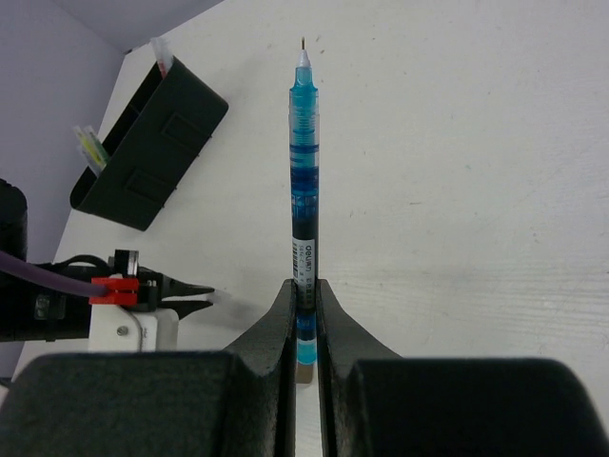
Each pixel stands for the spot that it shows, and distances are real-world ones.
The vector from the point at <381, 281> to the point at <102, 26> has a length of 34.2 inches.
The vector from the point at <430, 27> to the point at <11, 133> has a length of 29.9 inches.
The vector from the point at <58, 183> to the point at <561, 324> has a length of 34.4 inches.
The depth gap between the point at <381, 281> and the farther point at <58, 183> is 17.2 inches.
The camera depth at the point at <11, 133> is 27.5 inches.
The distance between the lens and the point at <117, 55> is 34.3 inches.
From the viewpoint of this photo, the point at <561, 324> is 9.5 inches away.
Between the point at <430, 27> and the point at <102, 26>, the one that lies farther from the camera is the point at <102, 26>.
